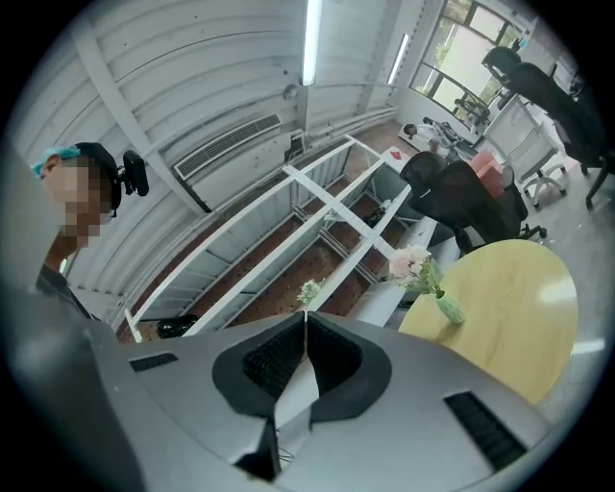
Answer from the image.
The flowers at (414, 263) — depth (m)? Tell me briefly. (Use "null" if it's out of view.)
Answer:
Close to 0.33 meters.
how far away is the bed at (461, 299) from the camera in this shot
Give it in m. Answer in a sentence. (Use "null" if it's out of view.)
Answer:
null
